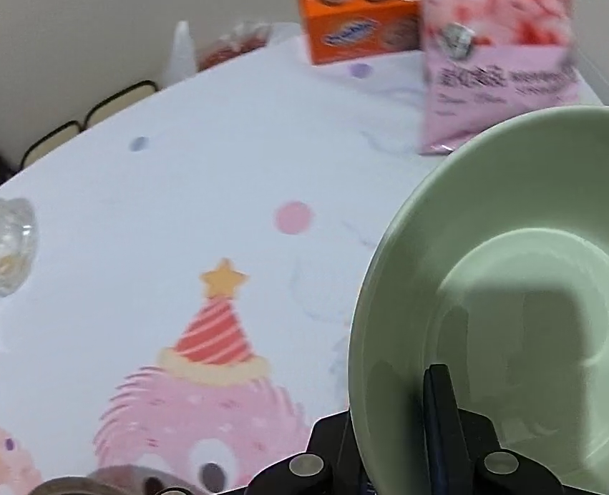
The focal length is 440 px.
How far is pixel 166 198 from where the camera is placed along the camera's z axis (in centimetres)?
32.3

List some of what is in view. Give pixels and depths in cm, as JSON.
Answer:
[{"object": "orange box", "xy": [363, 15], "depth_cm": 29.5}, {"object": "pink snack bag", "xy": [495, 29], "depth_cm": 23.6}]

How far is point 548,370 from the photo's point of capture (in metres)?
0.118

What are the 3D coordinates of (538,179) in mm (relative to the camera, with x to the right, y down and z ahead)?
(60, -19, 102)

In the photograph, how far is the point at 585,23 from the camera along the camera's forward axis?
978mm

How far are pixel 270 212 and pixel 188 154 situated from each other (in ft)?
0.292

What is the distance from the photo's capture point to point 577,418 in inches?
4.47

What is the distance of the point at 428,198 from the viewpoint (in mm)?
85

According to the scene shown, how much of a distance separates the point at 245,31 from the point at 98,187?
775 millimetres

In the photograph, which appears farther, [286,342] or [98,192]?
[98,192]

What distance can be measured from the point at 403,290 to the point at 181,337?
218 mm

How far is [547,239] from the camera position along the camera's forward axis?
4.84 inches

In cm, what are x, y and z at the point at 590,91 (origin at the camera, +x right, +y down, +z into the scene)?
(23.2, -13.7, 29.9)

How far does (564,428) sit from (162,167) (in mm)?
317

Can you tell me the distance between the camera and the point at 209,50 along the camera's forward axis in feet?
3.230

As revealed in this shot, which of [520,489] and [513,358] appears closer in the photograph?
[520,489]

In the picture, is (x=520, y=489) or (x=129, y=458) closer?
(x=520, y=489)

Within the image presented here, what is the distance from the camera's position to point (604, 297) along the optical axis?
118 mm
